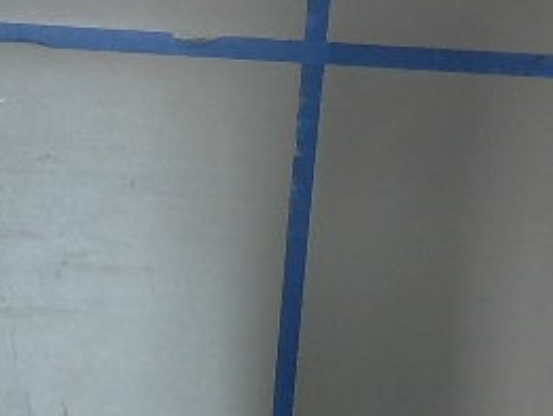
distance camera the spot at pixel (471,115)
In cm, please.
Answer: 45.9 cm
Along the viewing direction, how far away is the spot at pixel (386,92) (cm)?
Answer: 45.5 cm
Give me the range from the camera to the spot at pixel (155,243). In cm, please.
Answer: 46.0 cm
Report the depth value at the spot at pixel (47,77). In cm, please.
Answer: 44.5 cm
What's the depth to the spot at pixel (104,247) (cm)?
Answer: 45.9 cm
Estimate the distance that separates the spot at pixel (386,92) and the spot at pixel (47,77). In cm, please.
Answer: 15.3 cm
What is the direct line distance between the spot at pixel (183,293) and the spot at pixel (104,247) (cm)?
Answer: 4.3 cm
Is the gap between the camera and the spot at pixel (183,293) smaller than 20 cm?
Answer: nope
